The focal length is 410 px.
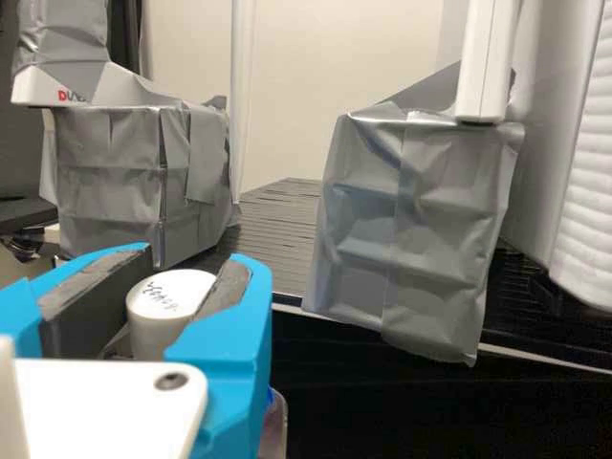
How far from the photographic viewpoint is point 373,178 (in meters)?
0.200

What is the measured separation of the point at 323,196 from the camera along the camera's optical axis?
213mm

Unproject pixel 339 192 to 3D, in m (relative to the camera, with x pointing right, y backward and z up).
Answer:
(0.017, -0.208, 0.019)

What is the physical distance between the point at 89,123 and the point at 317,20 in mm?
650

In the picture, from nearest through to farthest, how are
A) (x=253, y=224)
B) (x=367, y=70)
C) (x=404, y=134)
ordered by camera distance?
(x=404, y=134)
(x=253, y=224)
(x=367, y=70)

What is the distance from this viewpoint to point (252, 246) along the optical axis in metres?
0.335

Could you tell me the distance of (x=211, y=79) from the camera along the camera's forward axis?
0.911 meters

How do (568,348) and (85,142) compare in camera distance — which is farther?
(85,142)

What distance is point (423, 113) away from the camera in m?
0.188

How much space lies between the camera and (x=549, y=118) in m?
0.221

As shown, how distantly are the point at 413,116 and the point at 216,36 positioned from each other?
0.811 meters

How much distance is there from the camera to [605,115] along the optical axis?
6.70 inches

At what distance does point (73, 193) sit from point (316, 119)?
628 mm

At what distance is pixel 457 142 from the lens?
0.597ft

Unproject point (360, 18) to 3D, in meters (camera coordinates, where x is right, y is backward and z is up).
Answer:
(0.103, -0.784, 0.395)

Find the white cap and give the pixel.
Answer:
[167, 305]

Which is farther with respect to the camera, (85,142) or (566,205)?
(85,142)

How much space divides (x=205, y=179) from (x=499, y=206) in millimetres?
209
